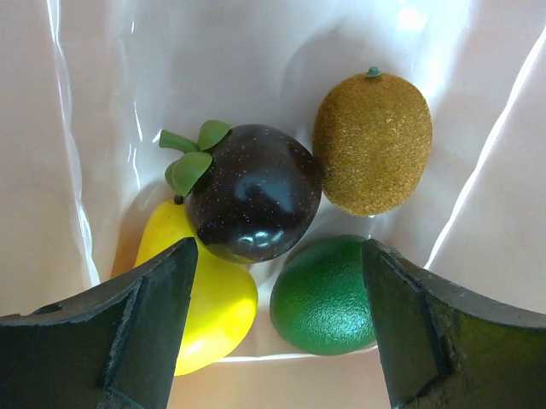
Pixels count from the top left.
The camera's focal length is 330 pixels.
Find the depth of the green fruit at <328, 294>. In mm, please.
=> about 180 millimeters
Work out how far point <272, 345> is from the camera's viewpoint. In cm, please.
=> about 21.8 centimeters
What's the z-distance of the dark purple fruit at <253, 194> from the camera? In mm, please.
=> about 136 millimeters
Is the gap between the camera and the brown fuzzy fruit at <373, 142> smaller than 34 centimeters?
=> yes
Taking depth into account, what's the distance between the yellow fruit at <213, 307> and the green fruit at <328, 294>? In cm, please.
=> about 6.1 centimeters
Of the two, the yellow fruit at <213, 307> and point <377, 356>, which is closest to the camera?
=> the yellow fruit at <213, 307>
